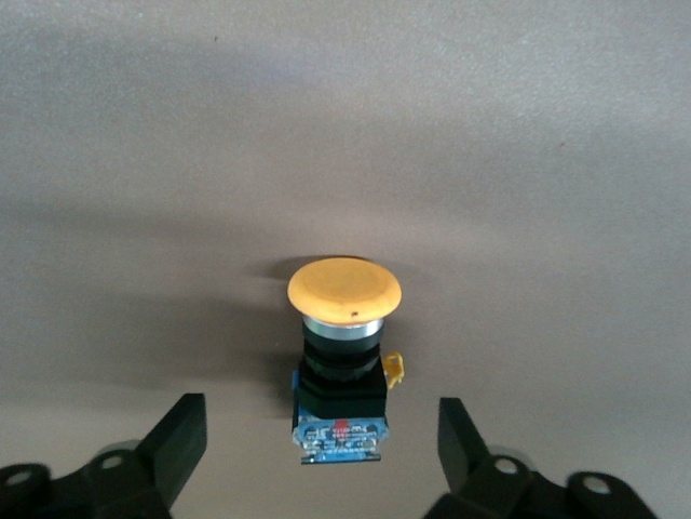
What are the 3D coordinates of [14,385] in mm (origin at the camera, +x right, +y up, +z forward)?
(-135, -49, 167)

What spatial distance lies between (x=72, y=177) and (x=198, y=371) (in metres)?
0.09

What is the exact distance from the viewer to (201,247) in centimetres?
15.1

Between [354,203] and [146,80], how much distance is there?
0.08m

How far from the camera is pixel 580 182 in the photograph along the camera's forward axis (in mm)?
152

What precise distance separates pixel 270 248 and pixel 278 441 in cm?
9.3

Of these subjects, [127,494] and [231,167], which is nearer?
[127,494]

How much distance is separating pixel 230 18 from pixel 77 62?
1.90 inches

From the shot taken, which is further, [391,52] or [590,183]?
[590,183]

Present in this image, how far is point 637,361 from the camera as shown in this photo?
0.19 m

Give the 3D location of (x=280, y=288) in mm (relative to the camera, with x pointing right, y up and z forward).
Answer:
(-26, -9, 159)

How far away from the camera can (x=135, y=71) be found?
0.13 meters

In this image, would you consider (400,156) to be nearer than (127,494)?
No

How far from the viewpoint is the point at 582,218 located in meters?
0.16

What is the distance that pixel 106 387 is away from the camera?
0.17m

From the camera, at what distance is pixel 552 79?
0.14m

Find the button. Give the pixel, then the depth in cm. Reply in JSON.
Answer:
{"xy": [343, 320], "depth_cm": 12.5}

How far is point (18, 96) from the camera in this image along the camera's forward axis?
12.8cm
